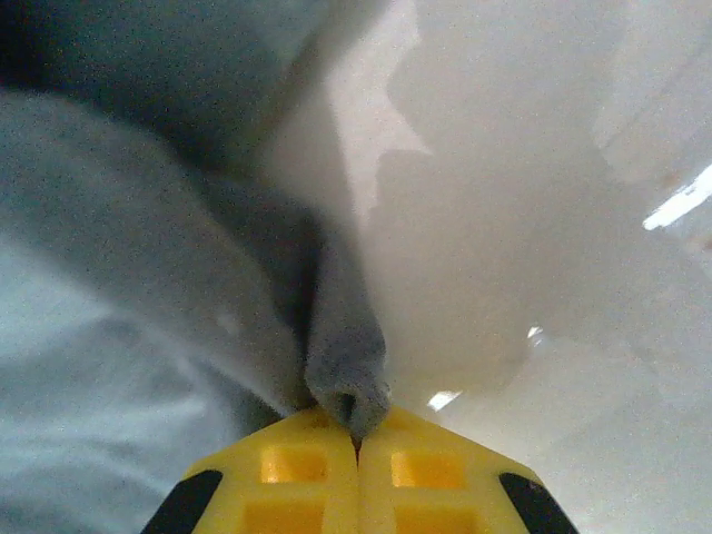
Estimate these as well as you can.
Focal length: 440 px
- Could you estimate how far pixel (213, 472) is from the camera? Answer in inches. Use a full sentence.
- The distance between the lens and pixel (213, 472) is 2.5 in.
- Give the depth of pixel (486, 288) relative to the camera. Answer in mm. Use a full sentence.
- From where the picture was taken, pixel (486, 288) is about 82 mm away.
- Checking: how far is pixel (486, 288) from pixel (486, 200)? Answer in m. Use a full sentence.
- The Euclidean distance from pixel (486, 288) to pixel (486, 200) measures 0.017 m.
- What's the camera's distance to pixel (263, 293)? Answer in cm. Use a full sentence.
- The distance between the lens and pixel (263, 293) is 8.6 cm.
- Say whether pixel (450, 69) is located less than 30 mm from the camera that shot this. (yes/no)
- No.
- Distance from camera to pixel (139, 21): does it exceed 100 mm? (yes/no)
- No.
